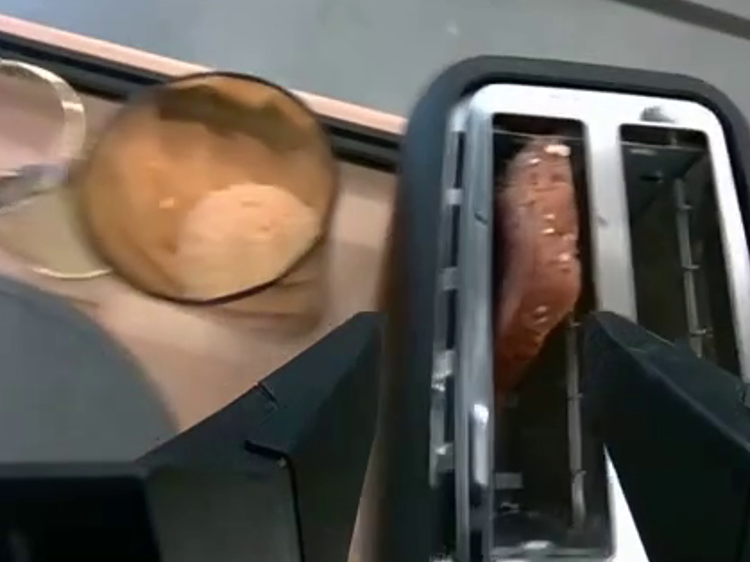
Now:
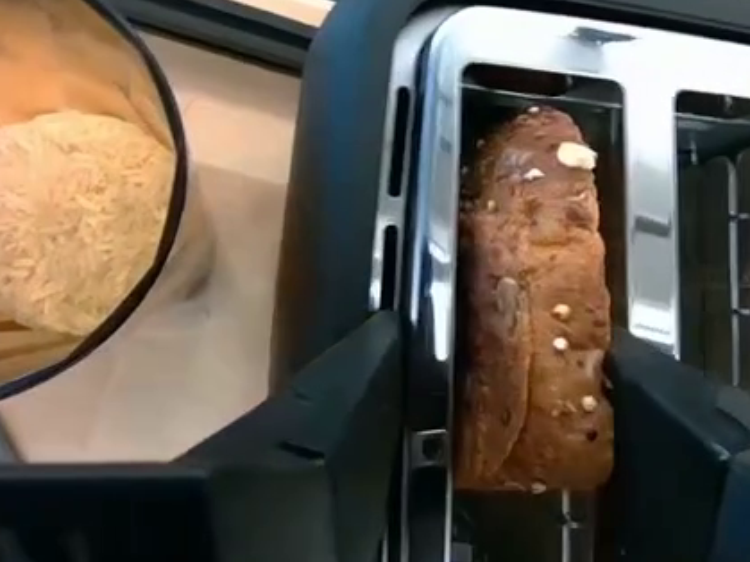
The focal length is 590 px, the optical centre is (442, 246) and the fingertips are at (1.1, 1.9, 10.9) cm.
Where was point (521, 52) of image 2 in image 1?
[525, 106]
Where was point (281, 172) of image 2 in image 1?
[376, 242]
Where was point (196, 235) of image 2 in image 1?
[314, 285]
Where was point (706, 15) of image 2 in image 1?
[639, 83]
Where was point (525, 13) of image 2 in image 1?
[527, 86]
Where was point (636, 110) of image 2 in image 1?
[594, 137]
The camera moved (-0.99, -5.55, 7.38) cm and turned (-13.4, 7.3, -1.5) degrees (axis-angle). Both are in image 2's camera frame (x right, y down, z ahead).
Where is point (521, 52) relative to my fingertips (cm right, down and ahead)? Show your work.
Match in image 1: (525, 106)
Lens distortion: small
With the camera's turn undone = (525, 106) rotated by (13.4, -7.3, 1.5) degrees = (459, -48)
Parallax in y = -48 - 52 = -100 px
Pixels from centre = -48 - 246 = -294 px
Depth = (focal length * move down - pixels from centre * move ahead) / parallax = (590 * (-5.55) - (-294) * 7.38) / (-100) = (-3274.5 - (-2169.72)) / (-100) = -1104.78 / (-100) = 11.0 cm
Right of the camera = (x - centre x) * depth / focal length = (521 - 442) * 11.0 / 590 = 1.5 cm
Down from the camera = (y - centre y) * depth / focal length = (52 - 246) * 11.0 / 590 = -3.6 cm
Offset = (right, down, depth) - fingertips = (1.5, -3.6, 11.0) - (1.1, 1.9, 10.9) = (0.4, -5.5, 0.1) cm
Between the fingers? no
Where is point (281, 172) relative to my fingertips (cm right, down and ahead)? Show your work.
Match in image 1: (376, 242)
Lens distortion: small
With the camera's turn undone = (376, 242) rotated by (13.4, -7.3, 1.5) degrees = (297, 96)
Parallax in y = 96 - 172 = -76 px
Pixels from centre = 96 - 246 = -150 px
Depth = (focal length * move down - pixels from centre * move ahead) / parallax = (590 * (-5.55) - (-150) * 7.38) / (-76) = (-3274.5 - (-1107)) / (-76) = -2167.5 / (-76) = 28.5 cm
Right of the camera = (x - centre x) * depth / focal length = (281 - 442) * 28.5 / 590 = -7.8 cm
Down from the camera = (y - centre y) * depth / focal length = (172 - 246) * 28.5 / 590 = -3.6 cm
Offset = (right, down, depth) - fingertips = (-7.8, -3.6, 28.5) - (1.1, 1.9, 10.9) = (-8.9, -5.5, 17.6) cm
Between the fingers? no
